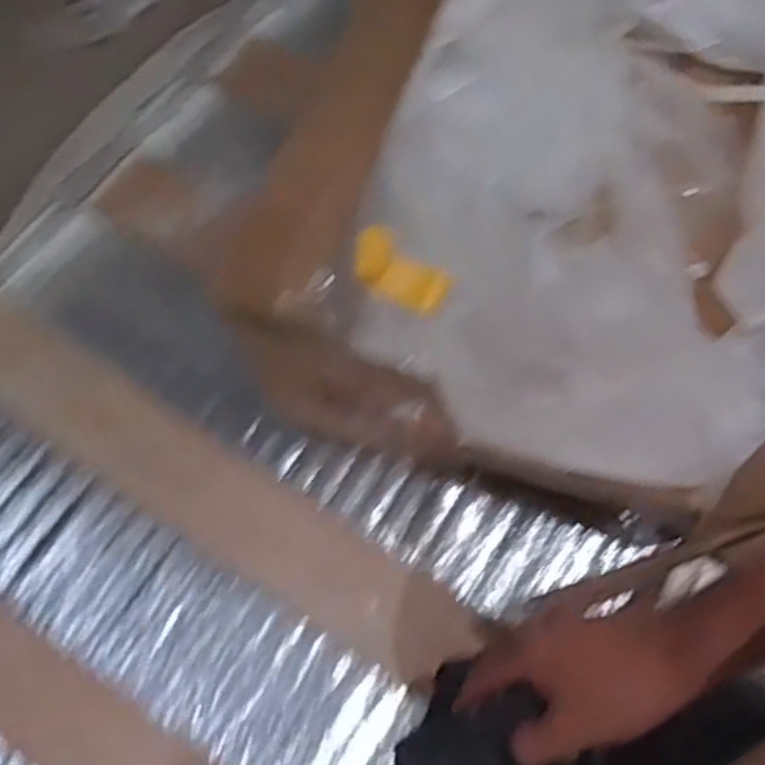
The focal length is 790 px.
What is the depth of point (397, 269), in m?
0.524
